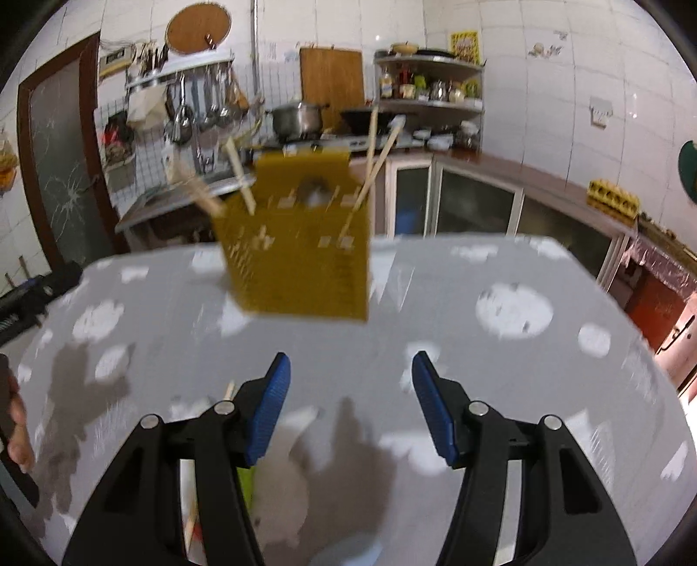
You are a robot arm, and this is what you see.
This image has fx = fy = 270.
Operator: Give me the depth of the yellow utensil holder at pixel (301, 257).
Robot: 24.8 centimetres
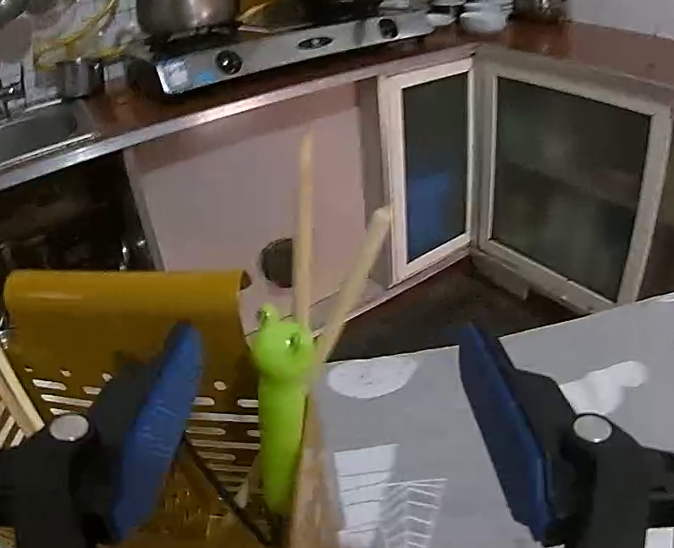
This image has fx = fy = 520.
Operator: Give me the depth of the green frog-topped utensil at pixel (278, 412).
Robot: 16.5 centimetres
